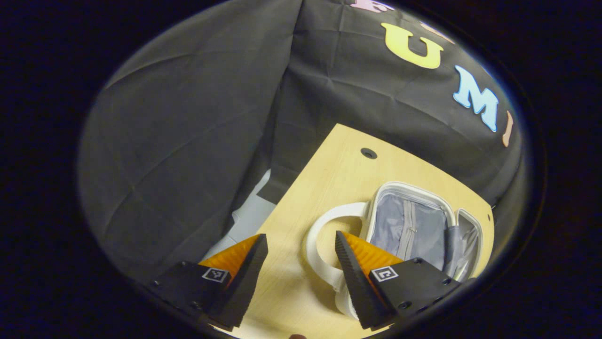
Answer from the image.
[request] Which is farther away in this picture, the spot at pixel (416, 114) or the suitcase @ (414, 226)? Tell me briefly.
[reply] I think the spot at pixel (416, 114).
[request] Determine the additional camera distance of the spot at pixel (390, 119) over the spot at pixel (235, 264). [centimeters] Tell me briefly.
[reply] 64.5 centimetres behind.
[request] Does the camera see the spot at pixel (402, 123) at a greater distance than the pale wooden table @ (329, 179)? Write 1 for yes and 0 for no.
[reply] 1
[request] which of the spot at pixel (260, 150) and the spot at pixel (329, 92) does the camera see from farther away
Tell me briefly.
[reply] The spot at pixel (260, 150) is farther.
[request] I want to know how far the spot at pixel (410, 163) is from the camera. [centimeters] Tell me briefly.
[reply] Depth: 53.2 centimetres.
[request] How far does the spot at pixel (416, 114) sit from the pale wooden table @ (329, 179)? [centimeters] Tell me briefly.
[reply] Roughly 72.8 centimetres in a straight line.
